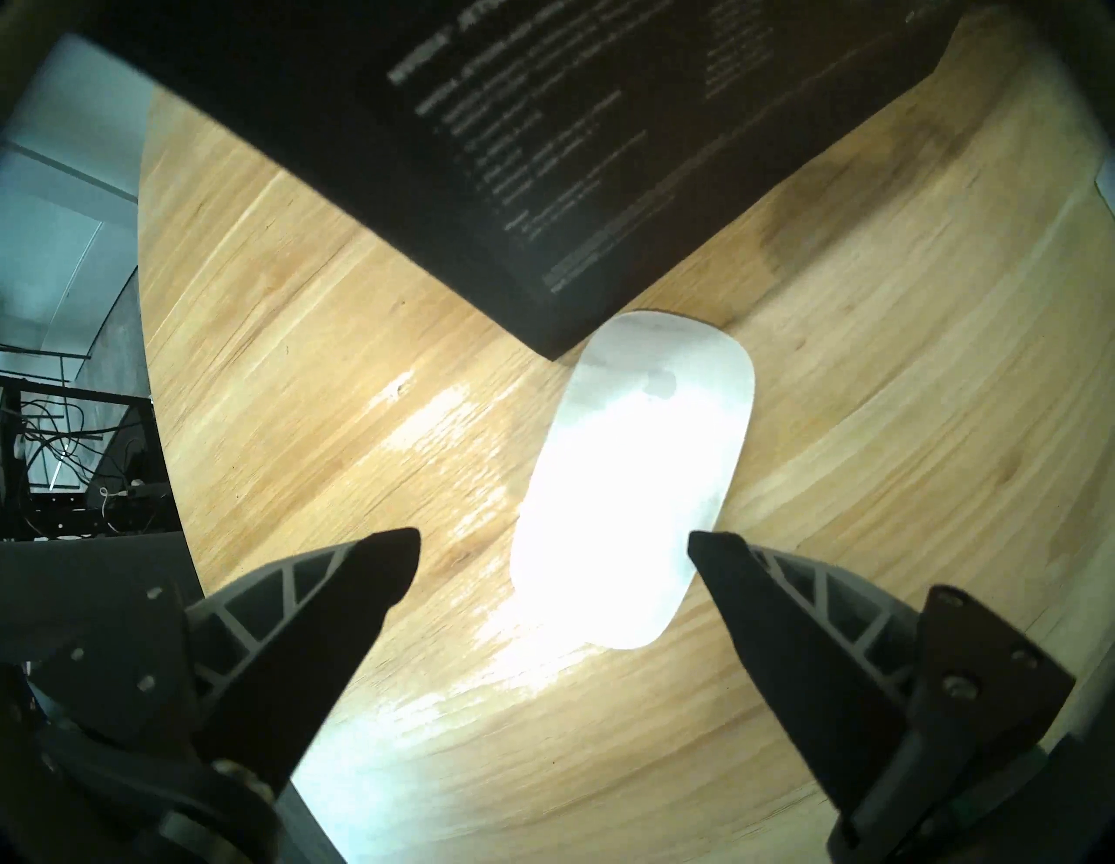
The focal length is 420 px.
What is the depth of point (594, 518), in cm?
13.1
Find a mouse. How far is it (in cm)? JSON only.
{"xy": [633, 483], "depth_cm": 12.9}
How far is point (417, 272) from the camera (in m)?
0.176
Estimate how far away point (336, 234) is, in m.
0.191
